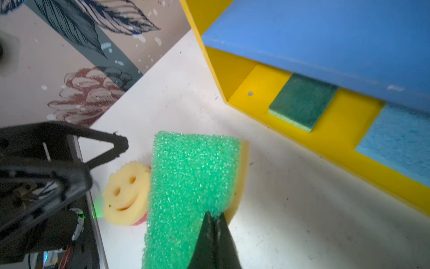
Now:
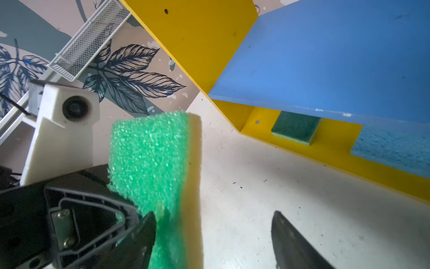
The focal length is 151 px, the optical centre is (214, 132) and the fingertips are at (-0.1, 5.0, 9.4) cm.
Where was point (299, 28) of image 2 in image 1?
out of view
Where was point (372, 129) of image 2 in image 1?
[386, 126]
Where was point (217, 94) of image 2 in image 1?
[217, 35]
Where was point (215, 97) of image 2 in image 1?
[211, 42]
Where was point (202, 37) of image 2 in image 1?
out of view
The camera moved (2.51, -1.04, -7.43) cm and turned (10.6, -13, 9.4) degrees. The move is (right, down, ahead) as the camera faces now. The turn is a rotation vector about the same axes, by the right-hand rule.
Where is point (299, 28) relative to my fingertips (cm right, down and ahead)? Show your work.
Same point in image 1: out of view, so can't triangulate
Depth by eye ~ 22.1 cm
Right of the camera ~ 12.5 cm
Down from the camera ~ -14.3 cm
Offset = (right, down, depth) - fingertips = (12.5, -14.3, 22.1) - (-0.1, 5.0, 9.4) = (12.6, -19.3, 12.7) cm
Is that point where the fingertips would close? no
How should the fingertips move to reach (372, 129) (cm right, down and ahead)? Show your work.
Same point in image 1: (386, 126)
Lens distortion: small
Corrected for the turn = (386, 126) rotated by (-10.6, 13, -9.4) degrees = (489, 115)
Parallax in x = 489 - 372 = 117 px
Pixels from centre = 489 - 214 = 275 px
Depth = (focal length * move right - pixels from centre * move ahead) / parallax = (151 * 2.51 - 275 * (-7.43)) / 117 = (379.01 - (-2043.25)) / 117 = 2422.26 / 117 = 20.7 cm
Right of the camera = (x - centre x) * depth / focal length = (372 - 214) * 20.7 / 151 = 21.7 cm
Down from the camera = (y - centre y) * depth / focal length = (129 - 132) * 20.7 / 151 = -0.4 cm
Offset = (right, down, depth) - fingertips = (21.7, -0.4, 20.7) - (-0.1, 5.0, 9.4) = (21.8, -5.4, 11.3) cm
Is that point where the fingertips would close? no
